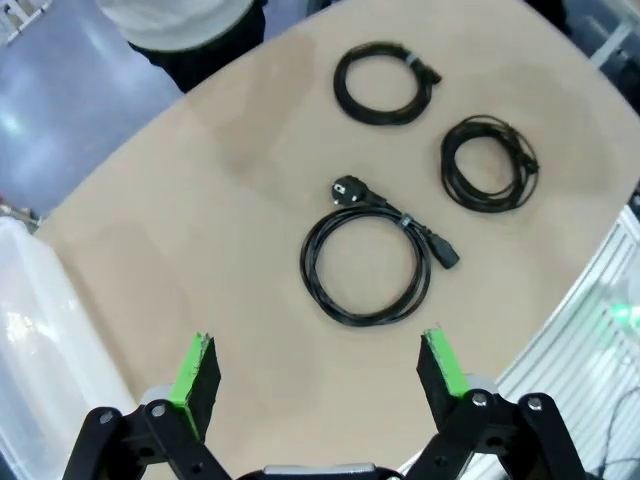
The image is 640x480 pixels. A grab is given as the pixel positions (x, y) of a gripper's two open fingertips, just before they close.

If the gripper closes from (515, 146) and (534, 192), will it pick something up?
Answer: No

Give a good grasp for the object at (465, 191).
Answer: [[502, 179], [529, 209]]

